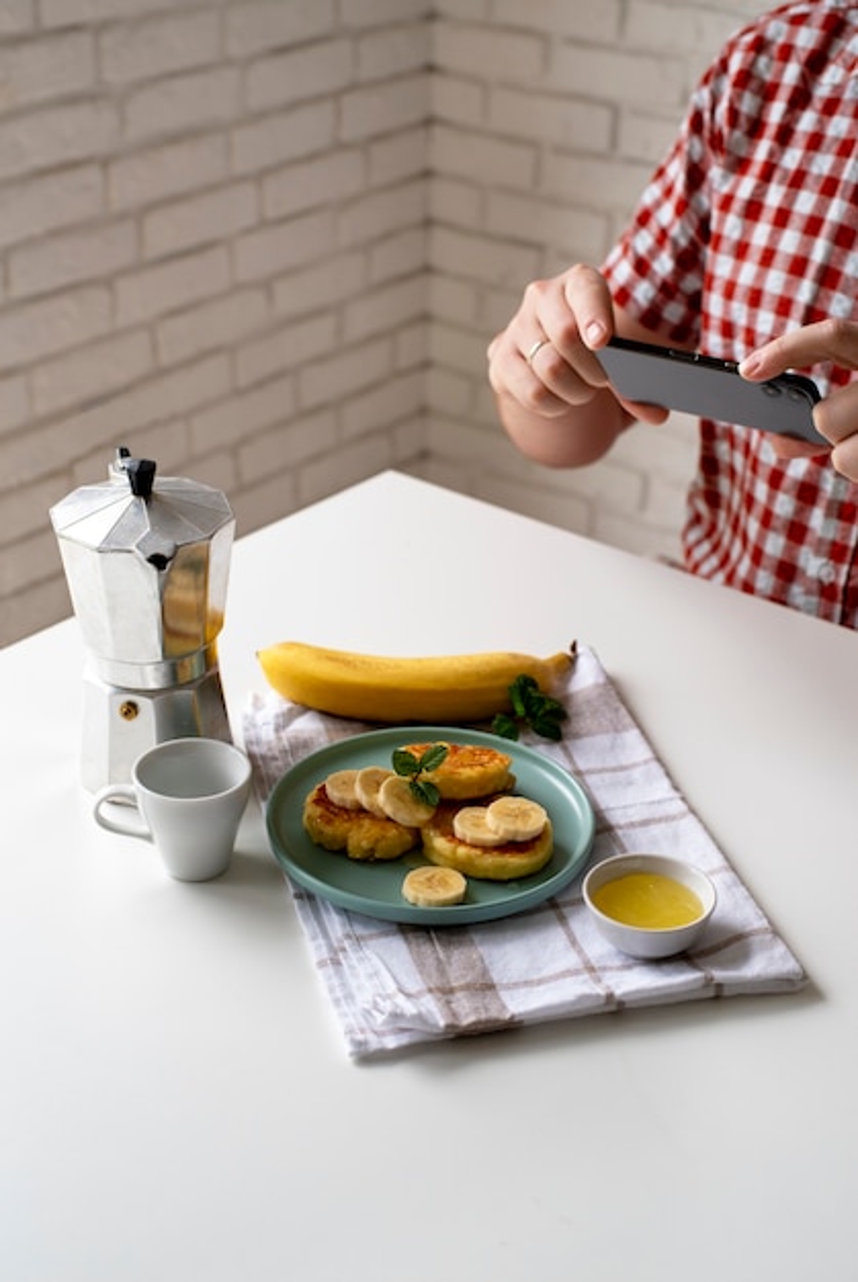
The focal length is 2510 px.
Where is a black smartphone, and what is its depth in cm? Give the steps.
Pixel: (711, 390)
Endpoints: (596, 355), (830, 443)
Apparent size = √((830 - 596)² + (443 - 355)²) = 250 px
True size ≈ 16.1 cm
Distance = focal length × true size / apparent size = 2510 × 16.1 / 250 = 161.6 cm
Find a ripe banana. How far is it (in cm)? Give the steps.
Pixel: (406, 682)
Endpoints: (267, 678), (553, 682)
Apparent size = √((553 - 267)² + (682 - 678)²) = 286 px
True size ≈ 18.1 cm
Distance = focal length × true size / apparent size = 2510 × 18.1 / 286 = 158.8 cm
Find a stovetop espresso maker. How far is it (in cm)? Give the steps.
Pixel: (146, 609)
Endpoints: (125, 781), (146, 461)
Apparent size = √((146 - 125)² + (781 - 461)²) = 321 px
True size ≈ 18.7 cm
Distance = focal length × true size / apparent size = 2510 × 18.7 / 321 = 146.2 cm
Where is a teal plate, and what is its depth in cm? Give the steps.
Pixel: (390, 877)
Endpoints: (271, 832), (590, 836)
Apparent size = √((590 - 271)² + (836 - 832)²) = 319 px
True size ≈ 18.4 cm
Distance = focal length × true size / apparent size = 2510 × 18.4 / 319 = 144.8 cm
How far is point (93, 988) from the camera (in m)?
1.362
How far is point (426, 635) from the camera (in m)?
1.691
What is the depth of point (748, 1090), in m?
1.304
